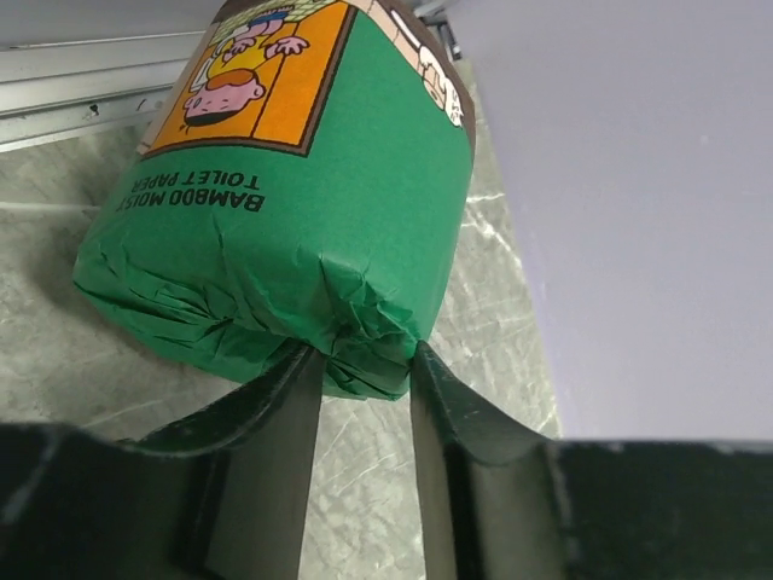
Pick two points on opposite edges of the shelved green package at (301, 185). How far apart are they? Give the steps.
Actual size ~ 9.7 cm
Endpoints: (149, 132), (456, 239)
Apparent size = sqrt((456 - 149)**2 + (239 - 132)**2) = 325 px
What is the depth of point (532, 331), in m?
0.450
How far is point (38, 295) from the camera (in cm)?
15.7
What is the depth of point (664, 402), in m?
0.426
